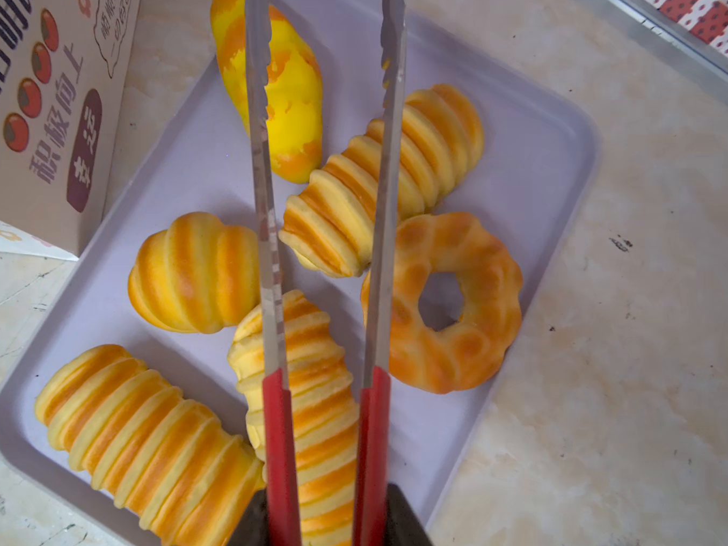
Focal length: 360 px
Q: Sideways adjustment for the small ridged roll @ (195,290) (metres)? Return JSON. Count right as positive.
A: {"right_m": -0.069}
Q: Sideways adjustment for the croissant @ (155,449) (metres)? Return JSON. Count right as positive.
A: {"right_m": -0.088}
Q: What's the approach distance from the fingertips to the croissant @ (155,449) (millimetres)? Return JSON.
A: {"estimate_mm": 79}
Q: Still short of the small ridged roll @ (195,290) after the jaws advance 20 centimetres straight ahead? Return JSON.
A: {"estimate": false}
